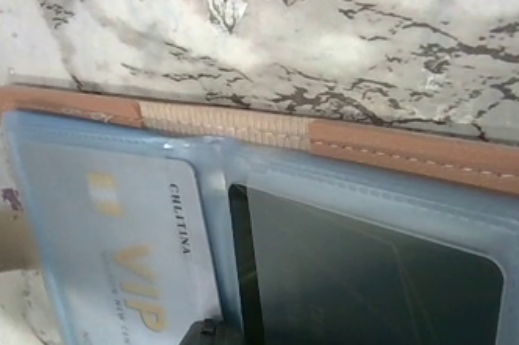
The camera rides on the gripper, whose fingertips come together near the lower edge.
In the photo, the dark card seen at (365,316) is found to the right of the gripper.
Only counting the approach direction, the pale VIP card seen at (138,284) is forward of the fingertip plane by 1.3cm.
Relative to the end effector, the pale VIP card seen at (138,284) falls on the left.
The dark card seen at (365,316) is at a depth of 10.7cm.
